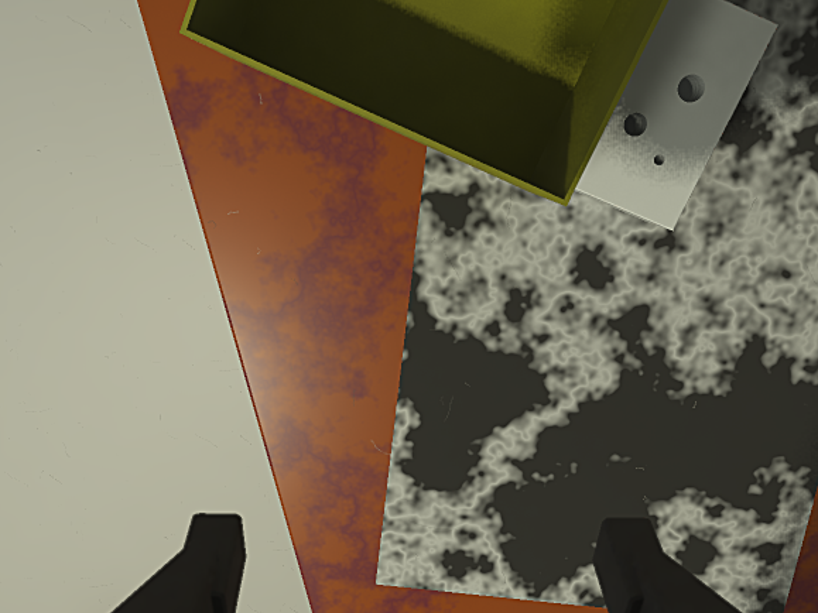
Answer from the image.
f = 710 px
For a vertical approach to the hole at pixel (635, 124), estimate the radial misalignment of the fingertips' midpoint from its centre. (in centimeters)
12.9cm
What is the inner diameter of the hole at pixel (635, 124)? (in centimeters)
1.0cm
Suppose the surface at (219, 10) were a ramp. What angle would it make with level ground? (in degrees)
90 degrees
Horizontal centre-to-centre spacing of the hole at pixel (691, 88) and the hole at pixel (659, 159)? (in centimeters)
3.2cm
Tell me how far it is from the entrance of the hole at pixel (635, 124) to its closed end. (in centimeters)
1.6cm
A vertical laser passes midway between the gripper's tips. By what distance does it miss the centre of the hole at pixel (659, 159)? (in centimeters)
13.0cm
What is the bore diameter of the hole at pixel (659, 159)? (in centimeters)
0.5cm
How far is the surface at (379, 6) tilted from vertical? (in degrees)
90 degrees
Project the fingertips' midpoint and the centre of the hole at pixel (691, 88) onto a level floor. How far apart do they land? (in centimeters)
15.6cm
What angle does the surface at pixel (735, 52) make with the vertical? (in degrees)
90 degrees
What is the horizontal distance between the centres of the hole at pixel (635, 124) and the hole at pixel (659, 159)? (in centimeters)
1.9cm
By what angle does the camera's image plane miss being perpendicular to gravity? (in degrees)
13 degrees
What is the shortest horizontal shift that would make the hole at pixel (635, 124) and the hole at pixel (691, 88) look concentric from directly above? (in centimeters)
2.7cm
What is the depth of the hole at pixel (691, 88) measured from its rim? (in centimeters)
1.3cm
